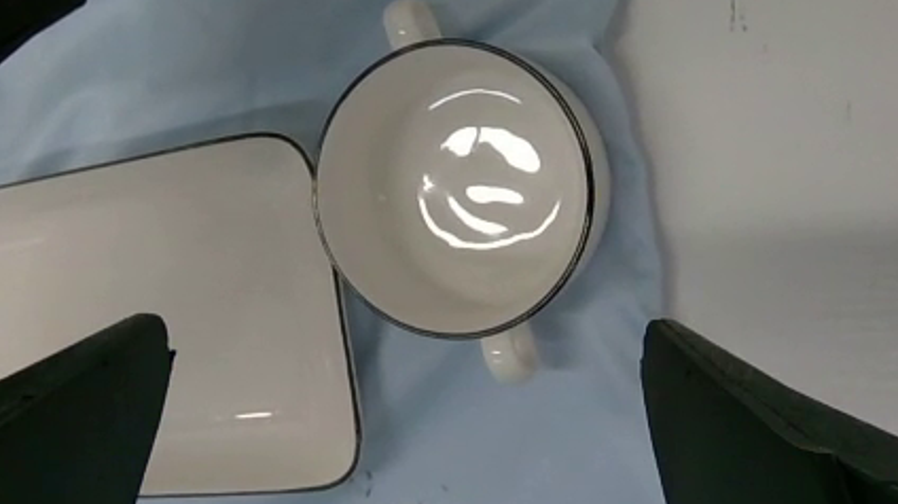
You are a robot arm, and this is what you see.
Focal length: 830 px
Question: Toward which side of the frame must the white plate at pixel <195, 236> be moved to get to the white cup at pixel <464, 162>? Say left or right.
Answer: right

Question: i'm wondering: would 30 centimetres forward leave the fingertips short of the white cup at pixel <464, 162>?
Answer: No.

